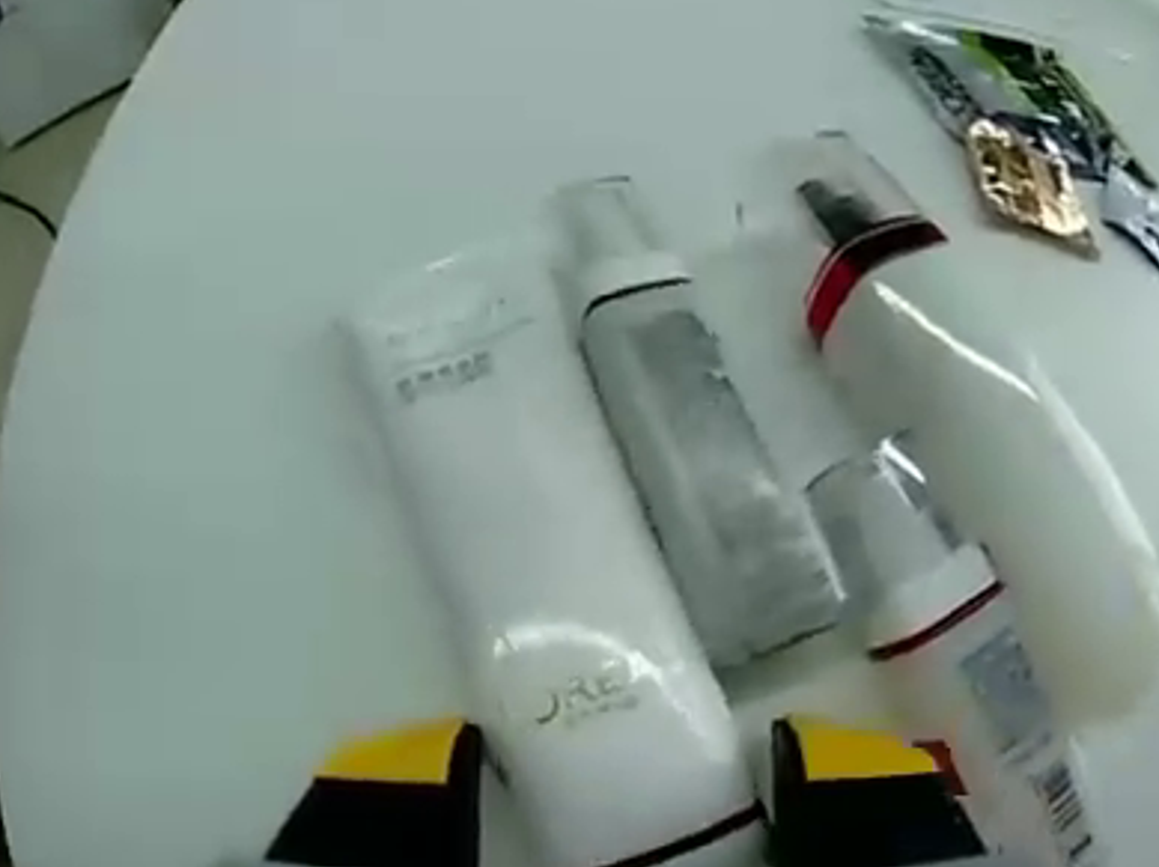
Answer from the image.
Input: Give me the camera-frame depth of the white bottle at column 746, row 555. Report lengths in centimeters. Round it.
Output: ~12 centimeters
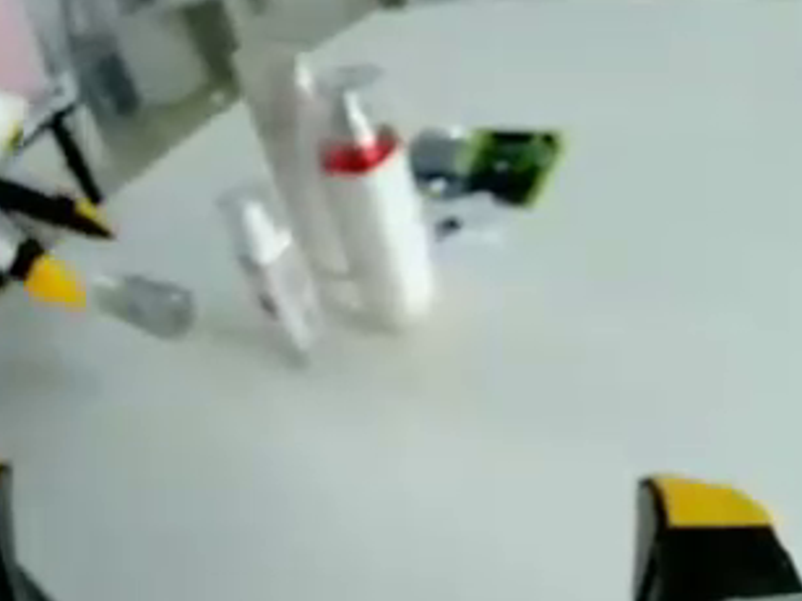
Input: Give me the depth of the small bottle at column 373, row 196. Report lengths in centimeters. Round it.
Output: ~30 centimeters
